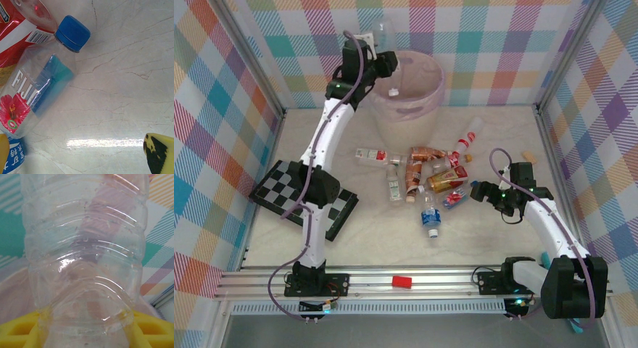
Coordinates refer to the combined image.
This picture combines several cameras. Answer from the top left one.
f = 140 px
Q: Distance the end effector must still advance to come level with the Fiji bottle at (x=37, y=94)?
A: Roughly 5.6cm.
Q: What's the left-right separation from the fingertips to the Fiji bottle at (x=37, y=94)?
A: 3.8cm left.
